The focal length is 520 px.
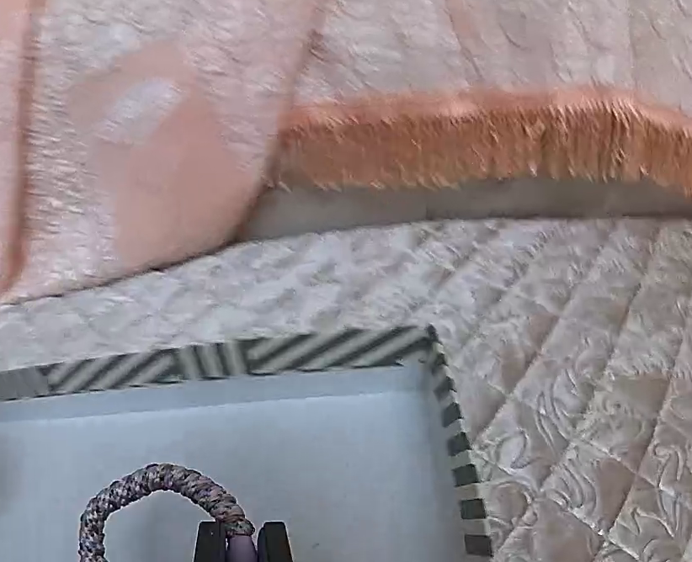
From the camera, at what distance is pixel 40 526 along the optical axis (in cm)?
16.6

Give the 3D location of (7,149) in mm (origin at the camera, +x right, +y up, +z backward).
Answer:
(-223, 105, -297)

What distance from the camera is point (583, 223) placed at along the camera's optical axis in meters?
0.34

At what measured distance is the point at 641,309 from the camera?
258 millimetres

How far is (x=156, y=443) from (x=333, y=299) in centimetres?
12.7

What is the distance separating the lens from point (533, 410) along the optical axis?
20.9 centimetres

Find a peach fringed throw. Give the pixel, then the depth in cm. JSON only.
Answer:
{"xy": [309, 45], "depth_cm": 27.6}

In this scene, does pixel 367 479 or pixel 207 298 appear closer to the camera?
pixel 367 479

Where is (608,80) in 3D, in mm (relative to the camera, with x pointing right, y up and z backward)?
(164, 130, -274)

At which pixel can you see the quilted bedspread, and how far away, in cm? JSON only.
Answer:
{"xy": [672, 483], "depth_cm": 17.1}

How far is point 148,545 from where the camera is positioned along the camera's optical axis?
158 mm

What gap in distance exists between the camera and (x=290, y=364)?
0.21 m

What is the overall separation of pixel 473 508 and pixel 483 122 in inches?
8.91

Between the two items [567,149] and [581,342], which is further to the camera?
[567,149]

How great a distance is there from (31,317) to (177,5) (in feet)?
0.77

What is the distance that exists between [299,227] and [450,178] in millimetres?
104

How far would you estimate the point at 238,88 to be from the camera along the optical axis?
0.912 ft

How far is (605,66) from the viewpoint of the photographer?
0.888ft

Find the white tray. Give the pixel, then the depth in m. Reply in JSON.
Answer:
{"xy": [191, 416], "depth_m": 0.208}

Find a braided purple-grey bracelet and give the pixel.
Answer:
(140, 490)
